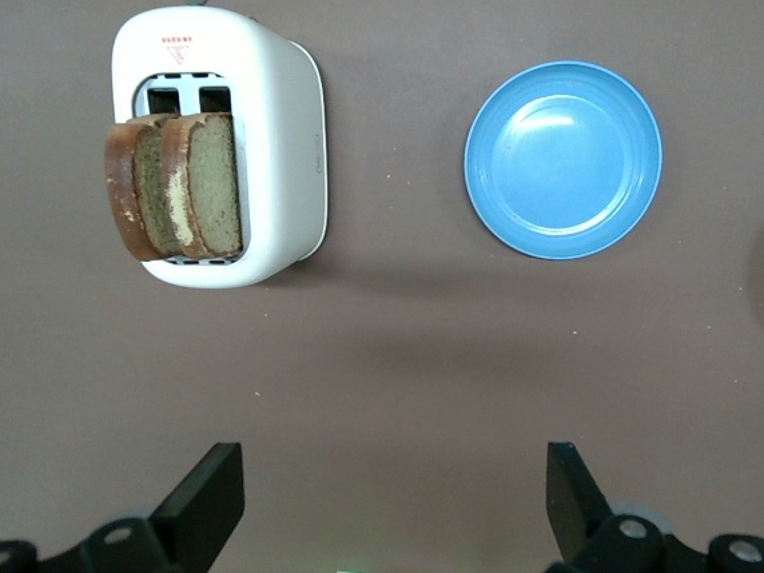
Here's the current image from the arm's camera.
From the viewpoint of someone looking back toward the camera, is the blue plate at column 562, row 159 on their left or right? left
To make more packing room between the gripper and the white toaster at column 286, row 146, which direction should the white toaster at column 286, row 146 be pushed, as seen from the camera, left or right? left
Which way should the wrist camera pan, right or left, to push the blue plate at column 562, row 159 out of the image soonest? left
